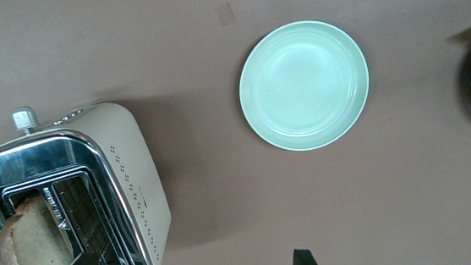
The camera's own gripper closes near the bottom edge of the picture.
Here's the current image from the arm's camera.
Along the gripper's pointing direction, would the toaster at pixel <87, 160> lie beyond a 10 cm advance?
yep
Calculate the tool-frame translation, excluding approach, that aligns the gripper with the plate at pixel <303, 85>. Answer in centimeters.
It's 14.3 cm to the right and 10.7 cm up.
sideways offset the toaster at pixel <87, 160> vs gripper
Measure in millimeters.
Probably 133 mm to the left.
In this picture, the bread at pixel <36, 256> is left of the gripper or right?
For the bread at pixel <36, 256>, it's left.
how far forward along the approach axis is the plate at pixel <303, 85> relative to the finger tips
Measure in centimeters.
About 36.3 cm along the axis.
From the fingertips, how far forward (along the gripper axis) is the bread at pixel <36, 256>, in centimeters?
18.8 cm in the pointing direction.
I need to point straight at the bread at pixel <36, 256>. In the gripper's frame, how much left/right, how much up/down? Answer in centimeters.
The in-plane displacement from the gripper axis to the bread at pixel <36, 256> amounts to 19.2 cm to the left and 9.1 cm down.
